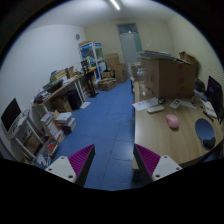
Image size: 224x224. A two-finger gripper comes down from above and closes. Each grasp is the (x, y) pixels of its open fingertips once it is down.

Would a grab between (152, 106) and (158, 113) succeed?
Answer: Yes

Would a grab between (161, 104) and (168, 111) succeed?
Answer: No

